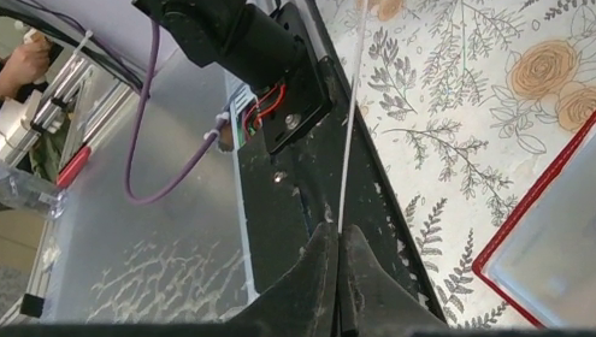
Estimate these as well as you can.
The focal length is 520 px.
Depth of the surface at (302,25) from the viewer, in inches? 20.7 in
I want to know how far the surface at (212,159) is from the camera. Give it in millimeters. 536 mm
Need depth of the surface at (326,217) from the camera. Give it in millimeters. 366 mm
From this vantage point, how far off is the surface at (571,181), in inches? 9.0 in
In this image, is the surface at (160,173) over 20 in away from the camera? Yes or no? yes
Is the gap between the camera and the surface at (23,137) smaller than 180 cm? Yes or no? yes
